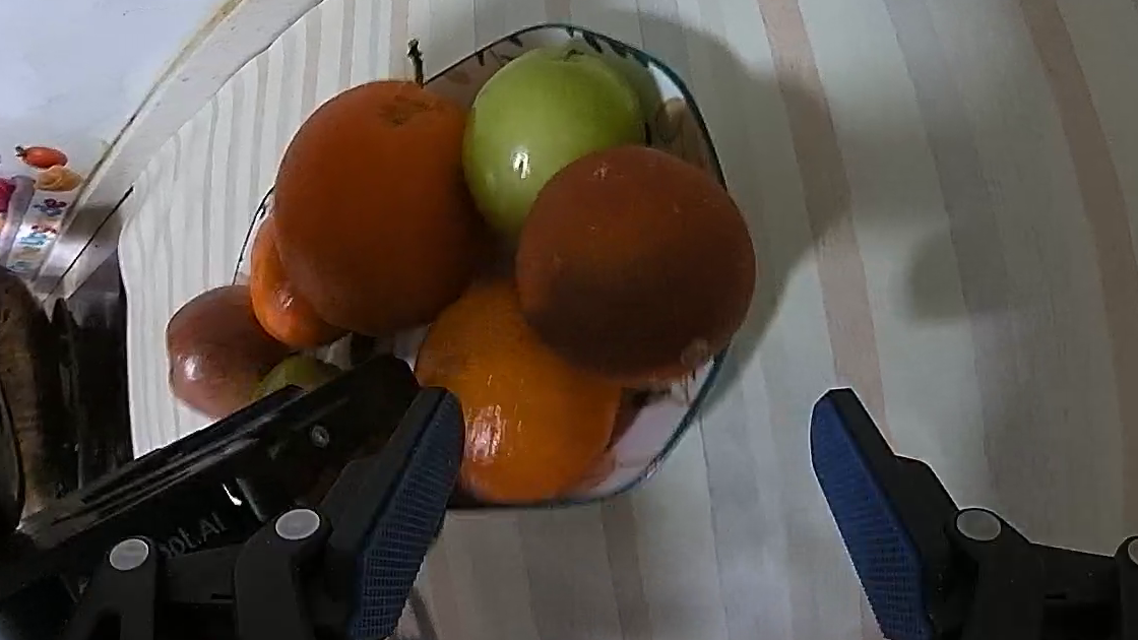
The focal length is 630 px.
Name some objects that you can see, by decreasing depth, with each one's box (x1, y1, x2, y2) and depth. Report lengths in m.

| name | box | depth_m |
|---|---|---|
| brown round fruit | [166, 284, 289, 419] | 0.226 |
| orange fruit | [250, 219, 341, 349] | 0.221 |
| orange fruit | [273, 81, 486, 335] | 0.169 |
| green apple | [463, 46, 644, 238] | 0.160 |
| orange fruit | [416, 279, 622, 502] | 0.154 |
| brown round fruit | [515, 146, 756, 386] | 0.122 |

